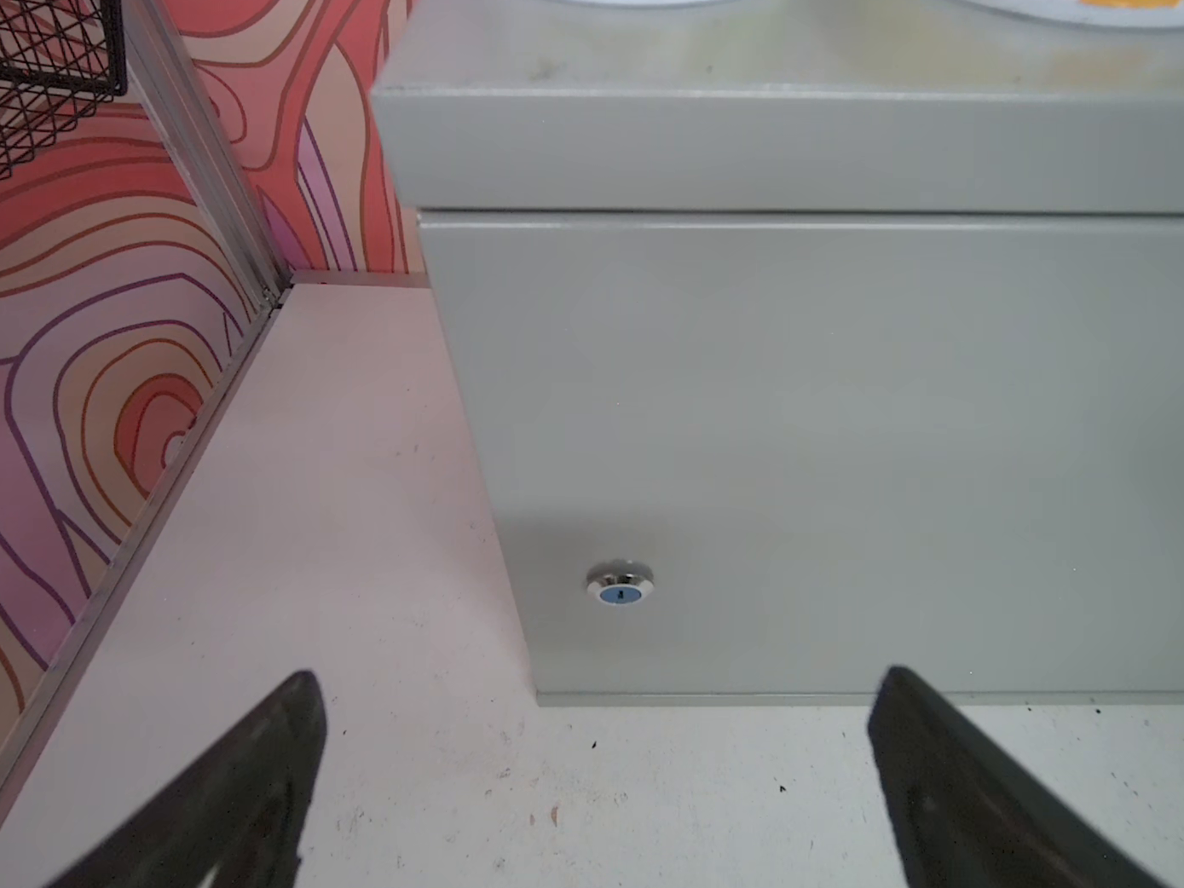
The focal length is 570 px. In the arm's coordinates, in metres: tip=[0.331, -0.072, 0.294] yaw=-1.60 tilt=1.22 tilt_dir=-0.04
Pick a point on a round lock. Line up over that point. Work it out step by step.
Round lock: at (620, 585)
Going straight down, the gripper lands at: (573, 881)
Error right in the picture ≈ 0.014 m
Error up in the picture ≈ 0.066 m
Picture right, in the arm's axes = (cos(yaw), sin(yaw)) = (cos(-1.60), sin(-1.60)) = (-0.029, -1.000)
Picture up, in the arm's axes = (-sin(yaw), cos(yaw)) = (1.000, -0.029)
Move = error right × picture right + error up × picture up = 0.014 × (-0.029, -1.000) + 0.066 × (1.000, -0.029) = (0.066, -0.016) m
New position = tip + move = (0.331, -0.072) + (0.066, -0.016) = (0.397, -0.088) m
Length of the move = √(0.066² + (-0.016)²) = 0.068 m
Lined up to begin with (within 0.02 m)? 0.068 ≥ 0.02, so no
